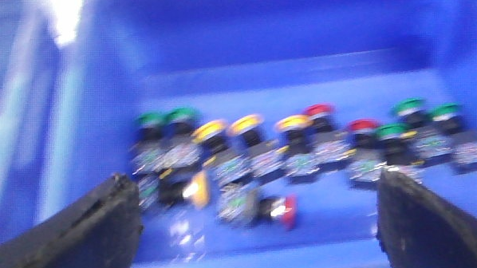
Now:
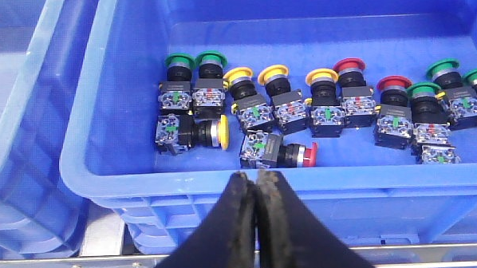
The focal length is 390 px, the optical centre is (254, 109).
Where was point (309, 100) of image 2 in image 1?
[283, 148]
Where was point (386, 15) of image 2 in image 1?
[352, 53]
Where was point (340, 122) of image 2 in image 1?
[314, 169]
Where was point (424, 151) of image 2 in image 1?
hidden
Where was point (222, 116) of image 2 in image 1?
[198, 173]
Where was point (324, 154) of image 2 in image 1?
[301, 201]
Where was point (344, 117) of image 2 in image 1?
[318, 164]
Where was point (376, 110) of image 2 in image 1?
[348, 154]
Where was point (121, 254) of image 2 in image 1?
out of view
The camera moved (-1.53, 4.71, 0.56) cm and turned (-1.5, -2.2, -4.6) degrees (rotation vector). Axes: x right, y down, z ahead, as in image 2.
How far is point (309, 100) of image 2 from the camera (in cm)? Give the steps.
In image 1: (283, 148)
Lens distortion: small
Corrected for the turn = (283, 148) rotated by (1.5, 2.2, 4.6) degrees = (295, 141)
Parallax in y = 141 - 100 = 41 px
Pixels from centre = 141 - 109 = 32 px
Depth = (focal length * move down - pixels from centre * move ahead) / parallax = (390 * 4.71 - 32 * 0.56) / 41 = (1836.9 - 17.92) / 41 = 1818.98 / 41 = 44.4 cm
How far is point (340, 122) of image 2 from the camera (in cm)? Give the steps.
In image 1: (314, 169)
Lens distortion: small
Corrected for the turn = (314, 169) rotated by (1.5, 2.2, 4.6) degrees = (325, 164)
Parallax in y = 164 - 122 = 42 px
Pixels from centre = 164 - 109 = 55 px
Depth = (focal length * move down - pixels from centre * move ahead) / parallax = (390 * 4.71 - 55 * 0.56) / 42 = (1836.9 - 30.8) / 42 = 1806.1 / 42 = 43.0 cm
